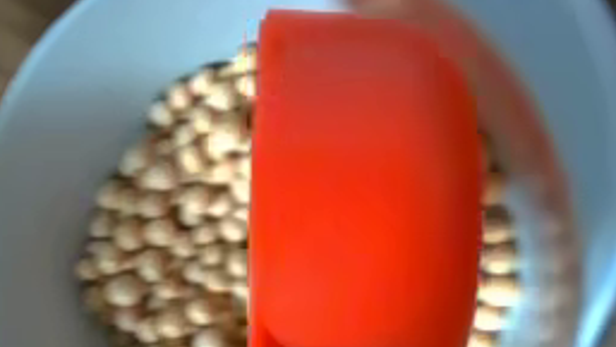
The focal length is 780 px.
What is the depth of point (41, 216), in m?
0.174
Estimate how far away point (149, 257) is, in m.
0.182
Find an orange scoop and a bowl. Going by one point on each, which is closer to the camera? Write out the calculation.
Orange scoop: pixel (367, 144), depth ≈ 9.4 cm
Bowl: pixel (164, 20), depth ≈ 15.5 cm
Depths: 9.4 < 15.5
Closer to the camera: orange scoop
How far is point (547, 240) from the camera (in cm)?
13.8
